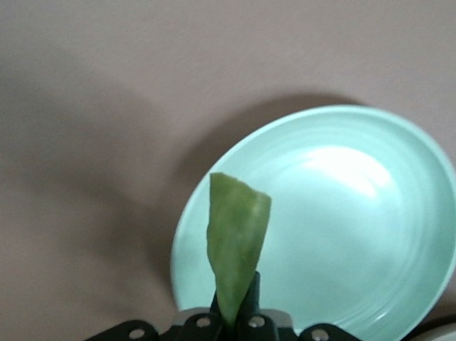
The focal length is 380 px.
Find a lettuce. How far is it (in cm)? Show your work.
Position in the image: (233, 249)
Endpoints: (233, 325), (240, 182)
Size in the image = √((240 − 233)² + (325 − 182)²) = 143 px
True size ≈ 4.8 cm
Distance = focal length × true size / size in the image = 380 × 4.8 / 143 = 12.8 cm
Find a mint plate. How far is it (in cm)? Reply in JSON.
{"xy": [378, 214], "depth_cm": 25.7}
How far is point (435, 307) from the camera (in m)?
0.299
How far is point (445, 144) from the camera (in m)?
0.261
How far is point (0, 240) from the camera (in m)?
0.220
